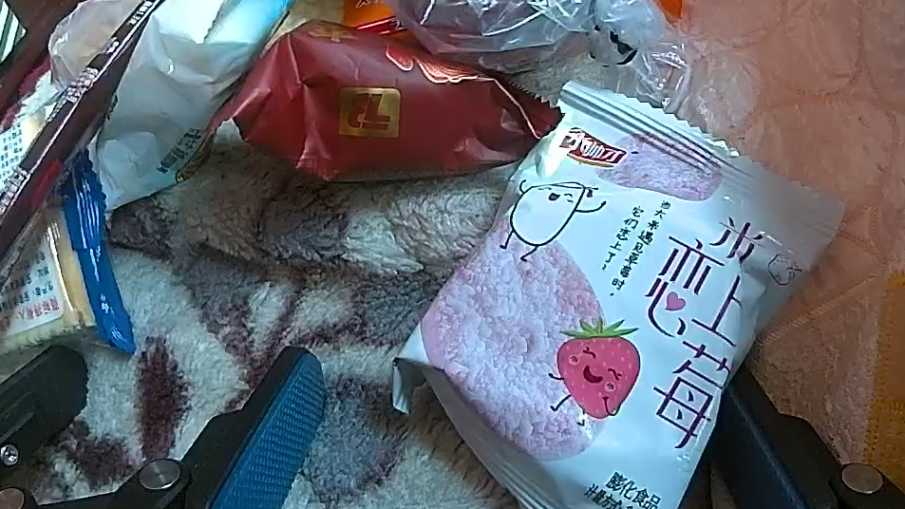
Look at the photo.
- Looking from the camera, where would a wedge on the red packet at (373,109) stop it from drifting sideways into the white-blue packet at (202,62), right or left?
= left
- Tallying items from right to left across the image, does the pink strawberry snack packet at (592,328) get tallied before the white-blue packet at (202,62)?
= yes
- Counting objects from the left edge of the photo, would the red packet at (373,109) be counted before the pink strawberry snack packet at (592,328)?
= yes
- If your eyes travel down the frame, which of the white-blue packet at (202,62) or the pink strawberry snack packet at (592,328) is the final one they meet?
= the pink strawberry snack packet
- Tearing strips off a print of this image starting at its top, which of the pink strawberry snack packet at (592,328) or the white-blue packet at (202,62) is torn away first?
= the white-blue packet
